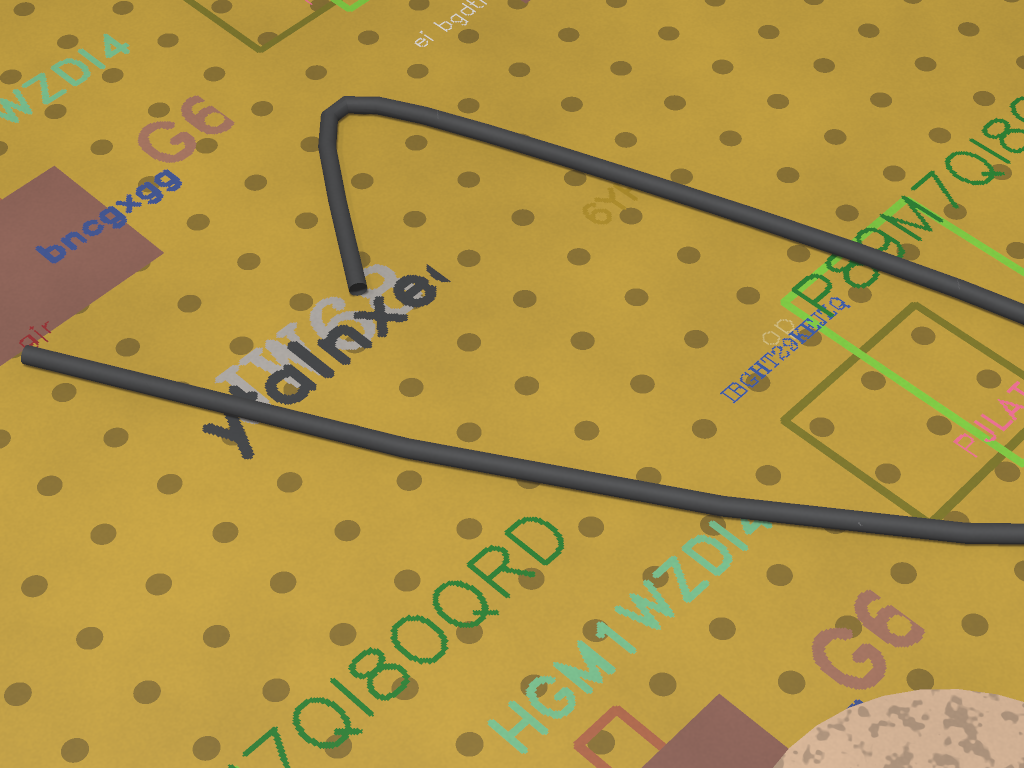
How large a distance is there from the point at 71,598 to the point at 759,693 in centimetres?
14.1

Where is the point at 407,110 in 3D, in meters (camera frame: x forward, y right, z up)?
(0.518, -0.026, 0.067)

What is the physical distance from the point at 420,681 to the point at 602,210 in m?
0.135

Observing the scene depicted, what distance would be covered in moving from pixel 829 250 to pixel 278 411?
133mm

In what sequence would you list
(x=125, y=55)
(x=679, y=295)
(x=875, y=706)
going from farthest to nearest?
(x=125, y=55)
(x=679, y=295)
(x=875, y=706)

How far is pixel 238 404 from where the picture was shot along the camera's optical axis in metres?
0.460

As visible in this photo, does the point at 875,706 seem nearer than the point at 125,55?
Yes

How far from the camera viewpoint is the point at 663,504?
0.445m

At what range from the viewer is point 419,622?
0.430 metres

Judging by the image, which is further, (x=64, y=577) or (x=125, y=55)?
(x=125, y=55)

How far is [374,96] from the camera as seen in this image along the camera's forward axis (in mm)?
521

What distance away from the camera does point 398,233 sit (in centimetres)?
49.8

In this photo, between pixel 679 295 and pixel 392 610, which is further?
pixel 679 295

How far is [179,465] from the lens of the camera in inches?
17.92

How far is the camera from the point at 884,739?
40.8 cm

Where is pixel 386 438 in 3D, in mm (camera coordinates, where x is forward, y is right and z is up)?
(454, -27, -12)

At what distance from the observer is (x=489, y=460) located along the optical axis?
1.477ft

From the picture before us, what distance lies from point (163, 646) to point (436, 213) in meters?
0.131

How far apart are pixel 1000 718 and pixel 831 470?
0.068m

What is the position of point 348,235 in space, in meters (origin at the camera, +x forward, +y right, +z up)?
(0.491, -0.038, 0.034)

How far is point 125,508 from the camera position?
1.470 ft

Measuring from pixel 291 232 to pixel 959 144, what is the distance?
16.3cm

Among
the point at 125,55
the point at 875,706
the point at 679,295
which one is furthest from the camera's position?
the point at 125,55
